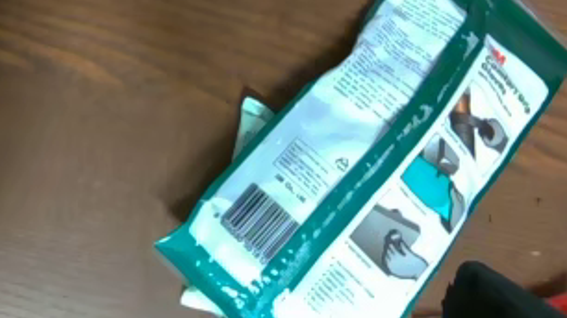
Tell me how far into the scene the barcode @ (256, 219) sits, measured from the camera.
1. 17.1 centimeters
2. 33.9 centimeters
-> 2
How much is the width of the barcode @ (256, 219)?
1. 3.5 centimeters
2. 4.9 centimeters
3. 2.5 centimeters
-> 1
